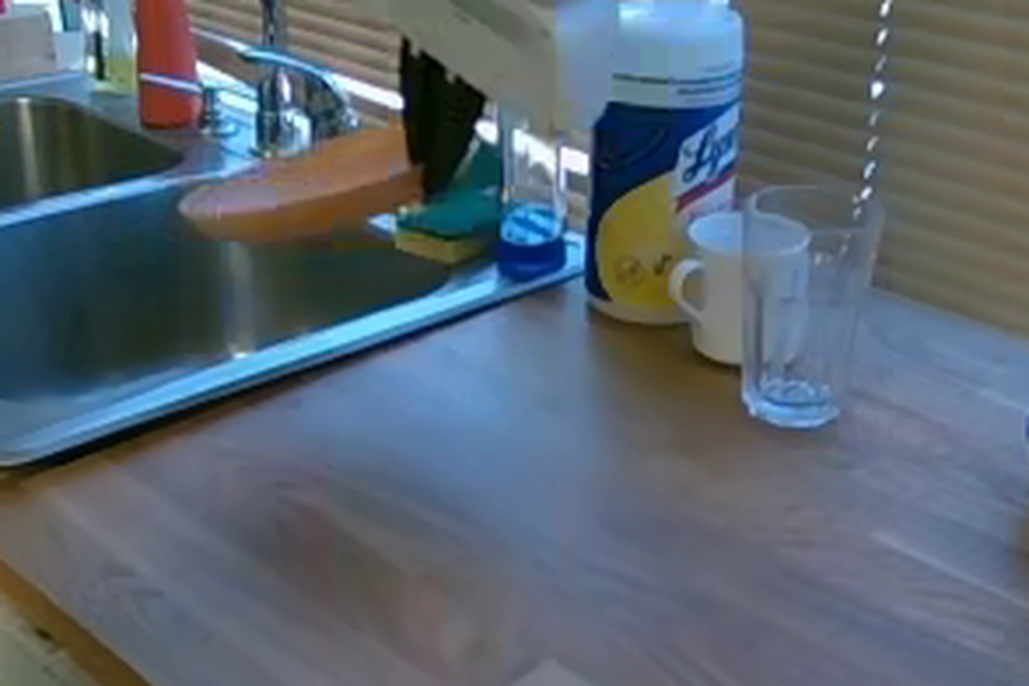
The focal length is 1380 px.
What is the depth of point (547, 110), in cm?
67.9
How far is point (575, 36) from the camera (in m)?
0.64
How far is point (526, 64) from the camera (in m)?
0.67
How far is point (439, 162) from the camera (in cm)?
77.1
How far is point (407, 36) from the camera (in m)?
0.73
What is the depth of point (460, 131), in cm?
75.6
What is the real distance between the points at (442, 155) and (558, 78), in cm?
12.6
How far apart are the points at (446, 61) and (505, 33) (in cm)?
6.0
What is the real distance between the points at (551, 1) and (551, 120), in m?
0.07
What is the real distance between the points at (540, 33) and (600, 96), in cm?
4.3
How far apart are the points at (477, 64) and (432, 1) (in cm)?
3.9
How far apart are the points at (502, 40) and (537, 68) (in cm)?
2.5
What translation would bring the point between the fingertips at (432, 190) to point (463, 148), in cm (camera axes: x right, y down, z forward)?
2.0, -1.7, -2.9
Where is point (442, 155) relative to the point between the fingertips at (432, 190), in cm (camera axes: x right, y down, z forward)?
0.9, -1.0, -3.9
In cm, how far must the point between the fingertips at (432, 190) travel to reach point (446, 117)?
6.5
